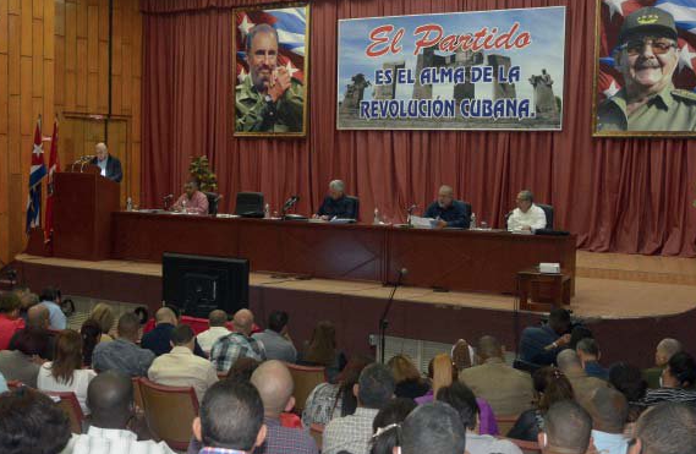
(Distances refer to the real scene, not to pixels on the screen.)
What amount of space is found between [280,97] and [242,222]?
15.8 ft

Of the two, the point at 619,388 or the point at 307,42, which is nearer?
the point at 619,388

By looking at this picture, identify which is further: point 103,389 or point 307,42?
point 307,42

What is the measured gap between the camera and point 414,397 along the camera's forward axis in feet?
15.5

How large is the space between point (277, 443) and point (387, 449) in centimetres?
62

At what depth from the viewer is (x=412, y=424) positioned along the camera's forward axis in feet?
7.61

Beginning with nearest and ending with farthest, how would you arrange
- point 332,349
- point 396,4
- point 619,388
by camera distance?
point 619,388
point 332,349
point 396,4

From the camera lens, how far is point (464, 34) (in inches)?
499

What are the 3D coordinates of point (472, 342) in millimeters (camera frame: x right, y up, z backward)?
(1132, -1044, -8117)

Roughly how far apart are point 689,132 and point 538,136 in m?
1.99

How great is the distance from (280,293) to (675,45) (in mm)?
6092

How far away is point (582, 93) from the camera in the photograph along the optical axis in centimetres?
1201

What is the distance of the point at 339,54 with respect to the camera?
45.0ft

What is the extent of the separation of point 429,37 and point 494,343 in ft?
26.6

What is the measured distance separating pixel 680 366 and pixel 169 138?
461 inches

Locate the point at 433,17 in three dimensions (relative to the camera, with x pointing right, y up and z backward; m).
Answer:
(1.23, 3.02, -12.90)

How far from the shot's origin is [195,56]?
50.0 feet

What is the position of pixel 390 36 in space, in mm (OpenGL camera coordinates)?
(633, 2823, -13230)

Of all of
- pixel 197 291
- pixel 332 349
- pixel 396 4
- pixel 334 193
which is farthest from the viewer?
pixel 396 4

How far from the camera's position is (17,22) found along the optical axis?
11642mm

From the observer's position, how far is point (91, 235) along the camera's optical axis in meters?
10.6

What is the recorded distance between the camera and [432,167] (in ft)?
43.3

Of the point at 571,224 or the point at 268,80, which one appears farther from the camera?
the point at 268,80
